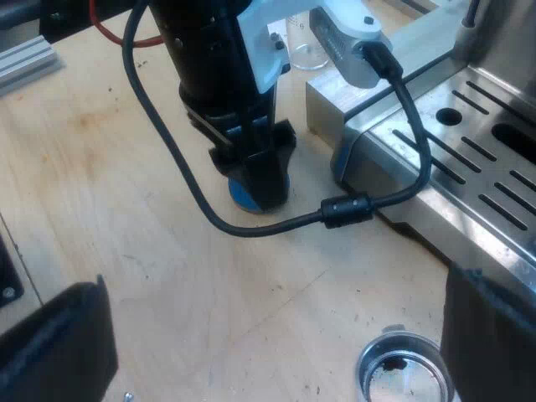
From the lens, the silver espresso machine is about 414 millimetres away.
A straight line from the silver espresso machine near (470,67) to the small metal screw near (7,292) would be 399 millimetres long.
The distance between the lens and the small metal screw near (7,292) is 387 millimetres.
